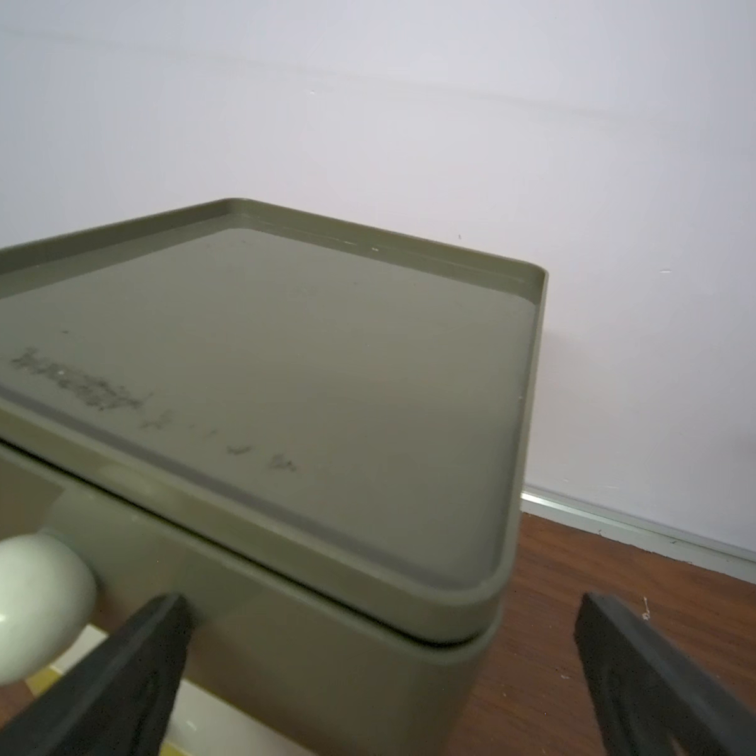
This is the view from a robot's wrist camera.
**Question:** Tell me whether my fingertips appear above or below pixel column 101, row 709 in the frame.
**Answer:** Above

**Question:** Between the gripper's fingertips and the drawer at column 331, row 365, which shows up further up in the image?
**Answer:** The drawer at column 331, row 365

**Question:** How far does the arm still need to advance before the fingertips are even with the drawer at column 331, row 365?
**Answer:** Approximately 0.062 metres

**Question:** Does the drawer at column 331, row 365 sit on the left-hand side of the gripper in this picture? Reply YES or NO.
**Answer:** YES

